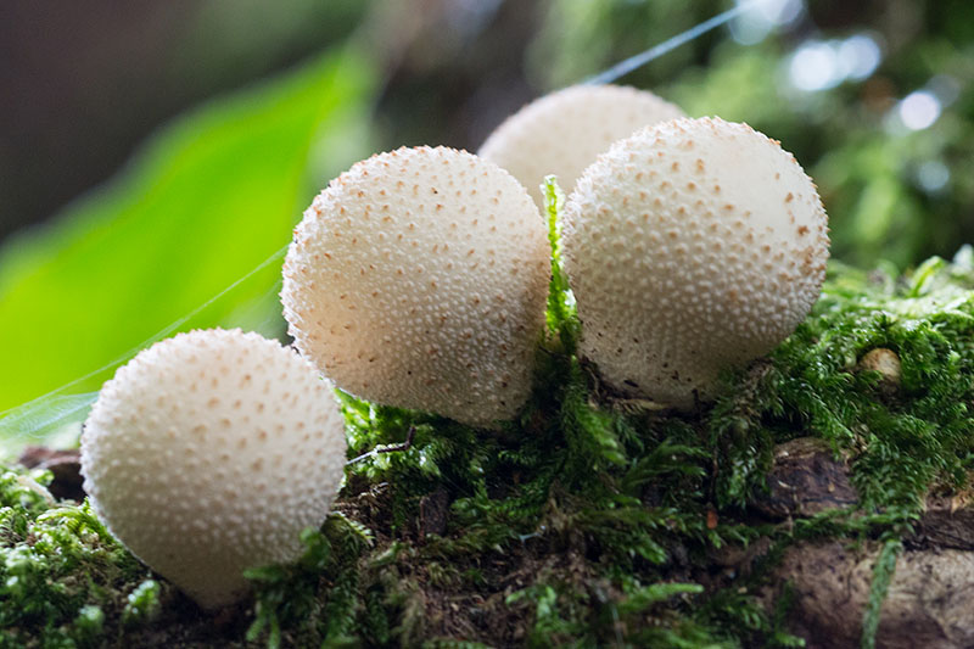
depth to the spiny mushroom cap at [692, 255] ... 12 cm
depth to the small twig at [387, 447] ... 13 cm
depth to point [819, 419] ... 12 cm
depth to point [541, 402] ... 13 cm
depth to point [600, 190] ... 12 cm
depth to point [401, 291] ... 12 cm
